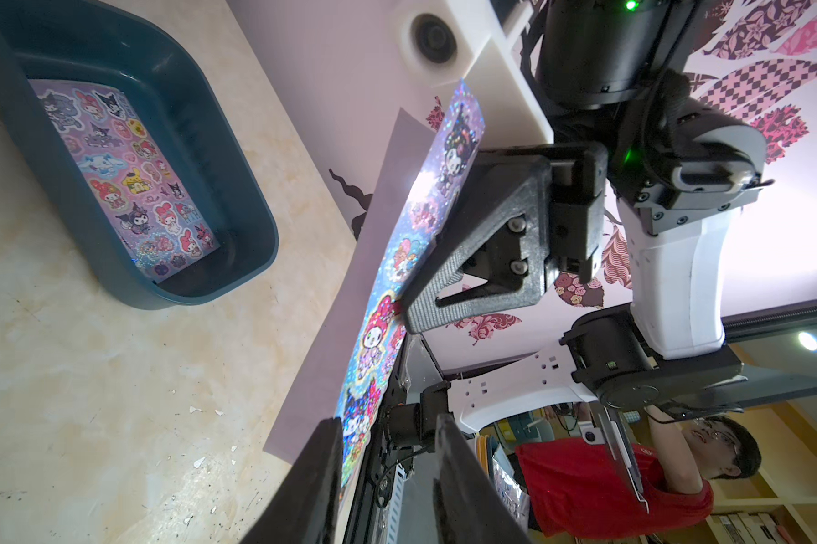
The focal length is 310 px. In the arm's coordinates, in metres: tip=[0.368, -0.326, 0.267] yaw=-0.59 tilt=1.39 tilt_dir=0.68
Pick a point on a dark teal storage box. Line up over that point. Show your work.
Dark teal storage box: at (80, 40)
Spot straight below the gripper: (39, 501)
Error right in the image ≈ -0.165 m (measured in the arm's xy plane; from this camera angle, the point appears right of the landing spot)
Error up in the image ≈ 0.284 m
Image right, in the arm's axes = (cos(yaw), sin(yaw)) = (cos(-0.59), sin(-0.59)) = (0.831, -0.556)
Image up, in the arm's axes = (-sin(yaw), cos(yaw)) = (0.556, 0.831)
Move = error right × image right + error up × image up = -0.165 × (0.831, -0.556) + 0.284 × (0.556, 0.831) = (0.021, 0.328) m
New position = tip + move = (0.368, -0.326) + (0.021, 0.328) = (0.389, 0.002) m
Length of the move = √(0.021² + 0.328²) = 0.329 m
Lined up already (within 0.02 m)? 0.329 ≥ 0.02, so no
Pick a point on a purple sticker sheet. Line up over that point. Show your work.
Purple sticker sheet: at (156, 219)
Spot straight below the gripper: (39, 501)
Error right in the image ≈ -0.041 m (measured in the arm's xy plane; from this camera angle, the point appears right of the landing spot)
Error up in the image ≈ 0.199 m
Image right, in the arm's axes = (cos(yaw), sin(yaw)) = (cos(-0.59), sin(-0.59)) = (0.831, -0.556)
Image up, in the arm's axes = (-sin(yaw), cos(yaw)) = (0.556, 0.831)
Move = error right × image right + error up × image up = -0.041 × (0.831, -0.556) + 0.199 × (0.556, 0.831) = (0.077, 0.188) m
New position = tip + move = (0.368, -0.326) + (0.077, 0.188) = (0.445, -0.138) m
Length of the move = √(0.077² + 0.188²) = 0.203 m
Lined up already (within 0.02 m)? 0.203 ≥ 0.02, so no
